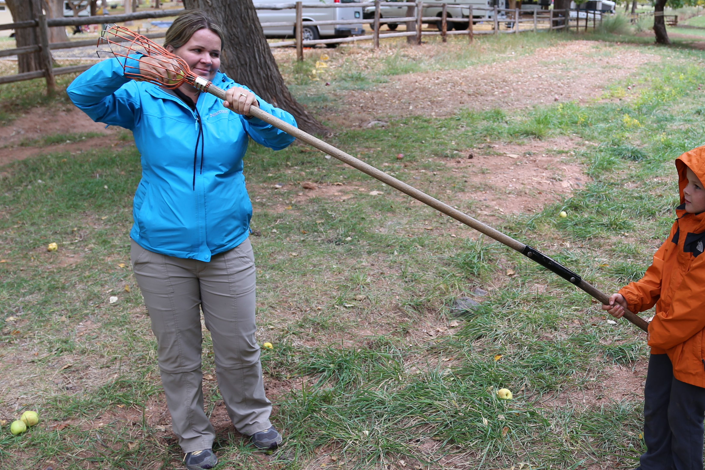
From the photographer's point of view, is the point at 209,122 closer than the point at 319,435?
Yes

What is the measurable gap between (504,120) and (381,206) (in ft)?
13.2

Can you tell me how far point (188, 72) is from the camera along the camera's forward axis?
2.91 meters

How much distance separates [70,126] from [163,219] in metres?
8.95

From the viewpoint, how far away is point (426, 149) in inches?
327

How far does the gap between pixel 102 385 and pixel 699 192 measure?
10.7ft

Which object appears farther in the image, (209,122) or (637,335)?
(637,335)

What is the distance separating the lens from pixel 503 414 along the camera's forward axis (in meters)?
3.52

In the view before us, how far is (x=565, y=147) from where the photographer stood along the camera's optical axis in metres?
8.30

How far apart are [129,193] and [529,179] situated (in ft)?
13.3

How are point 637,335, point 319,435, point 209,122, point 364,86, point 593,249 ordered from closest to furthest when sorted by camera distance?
point 209,122
point 319,435
point 637,335
point 593,249
point 364,86

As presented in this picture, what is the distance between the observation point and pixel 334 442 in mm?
3482

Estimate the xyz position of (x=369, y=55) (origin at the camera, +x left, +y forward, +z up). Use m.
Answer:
(-0.47, 17.71, 4.62)

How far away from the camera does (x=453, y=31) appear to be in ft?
77.9

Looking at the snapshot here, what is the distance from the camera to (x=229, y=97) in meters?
2.88

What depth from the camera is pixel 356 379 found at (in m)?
3.93

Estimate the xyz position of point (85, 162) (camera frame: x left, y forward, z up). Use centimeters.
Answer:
(306, 843, 84)

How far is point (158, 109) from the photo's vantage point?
2.92m

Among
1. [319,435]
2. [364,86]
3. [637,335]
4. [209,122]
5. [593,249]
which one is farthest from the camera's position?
[364,86]

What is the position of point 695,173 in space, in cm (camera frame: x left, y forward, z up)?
(-128, 245, 23)

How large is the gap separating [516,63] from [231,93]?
1461 centimetres

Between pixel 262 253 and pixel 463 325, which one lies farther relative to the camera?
pixel 262 253

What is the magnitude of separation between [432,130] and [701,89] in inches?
248
